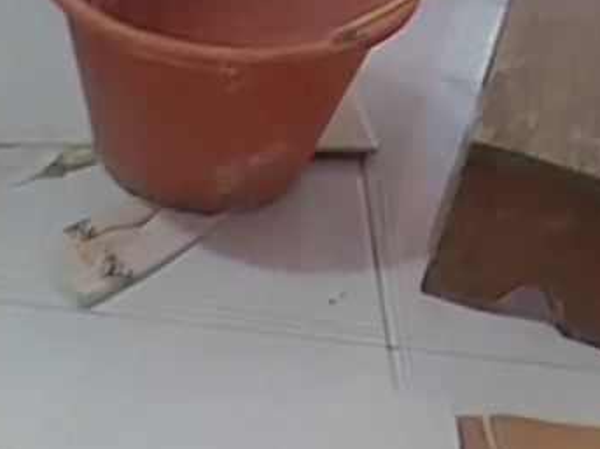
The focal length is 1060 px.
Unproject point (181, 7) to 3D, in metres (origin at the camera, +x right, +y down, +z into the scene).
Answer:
(-0.107, -0.195, 0.948)

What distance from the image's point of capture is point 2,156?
876 millimetres

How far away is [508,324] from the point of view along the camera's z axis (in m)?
0.841

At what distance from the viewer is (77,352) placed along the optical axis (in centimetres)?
73.7

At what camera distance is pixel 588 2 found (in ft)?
3.088

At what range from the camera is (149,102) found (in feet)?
2.403

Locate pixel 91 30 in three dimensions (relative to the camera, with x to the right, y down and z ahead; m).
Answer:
(-0.139, -0.130, 0.696)

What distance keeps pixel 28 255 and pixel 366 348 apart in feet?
0.849

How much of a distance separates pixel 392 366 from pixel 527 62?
262 millimetres

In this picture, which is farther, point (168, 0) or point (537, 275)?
point (168, 0)

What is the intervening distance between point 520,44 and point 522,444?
1.057 feet

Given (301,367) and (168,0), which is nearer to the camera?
(301,367)

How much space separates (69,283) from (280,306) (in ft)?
0.521

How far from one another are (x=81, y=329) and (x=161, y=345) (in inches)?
2.32

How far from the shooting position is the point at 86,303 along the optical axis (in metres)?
0.758

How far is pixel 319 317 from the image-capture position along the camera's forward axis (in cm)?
80.2

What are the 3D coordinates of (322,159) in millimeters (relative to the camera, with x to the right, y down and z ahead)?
(19, -58, 965)

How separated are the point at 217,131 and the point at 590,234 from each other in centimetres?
27.7

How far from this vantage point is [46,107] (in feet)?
4.163

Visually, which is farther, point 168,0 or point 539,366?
point 168,0

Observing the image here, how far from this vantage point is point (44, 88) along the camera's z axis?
124.8cm
